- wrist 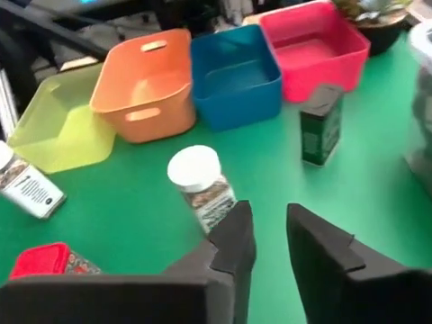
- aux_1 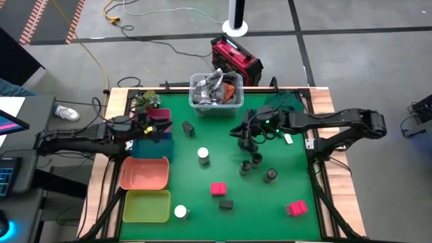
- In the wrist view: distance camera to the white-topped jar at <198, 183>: 0.251 meters
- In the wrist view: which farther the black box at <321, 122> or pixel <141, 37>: pixel <141, 37>
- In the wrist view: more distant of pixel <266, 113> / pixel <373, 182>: pixel <266, 113>
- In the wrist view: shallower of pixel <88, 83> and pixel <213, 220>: pixel <213, 220>
